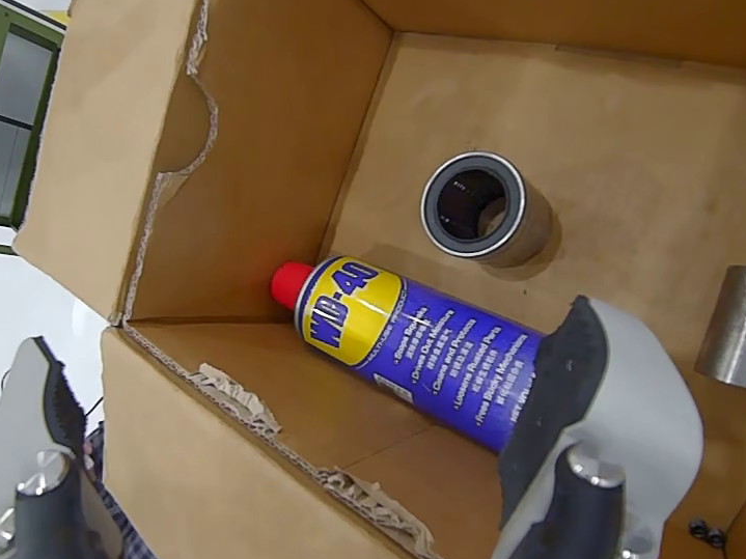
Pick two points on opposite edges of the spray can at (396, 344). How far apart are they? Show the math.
Physical span ≈ 6.0 cm
Opposite edges: (377, 385), (424, 286)
Span in the image = √((424 - 377)² + (385 - 286)²) = 110 px
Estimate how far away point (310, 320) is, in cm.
29.9
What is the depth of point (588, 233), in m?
0.267
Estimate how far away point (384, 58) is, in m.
0.336
